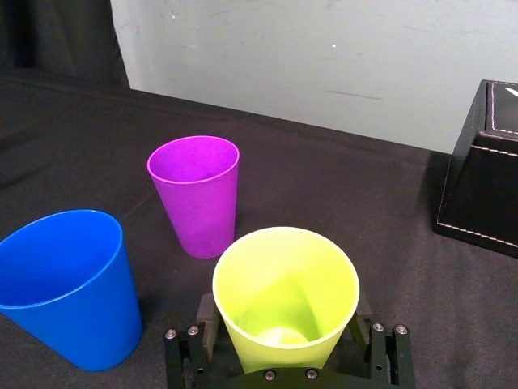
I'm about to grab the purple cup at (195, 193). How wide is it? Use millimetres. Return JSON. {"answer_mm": 54}
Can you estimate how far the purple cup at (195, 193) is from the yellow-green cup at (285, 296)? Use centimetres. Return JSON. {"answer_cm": 8.4}
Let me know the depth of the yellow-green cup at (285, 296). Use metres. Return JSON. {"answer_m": 0.179}
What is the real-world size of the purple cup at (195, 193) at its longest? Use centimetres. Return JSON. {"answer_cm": 9.4}
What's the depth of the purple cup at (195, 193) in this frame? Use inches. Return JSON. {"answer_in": 8.0}
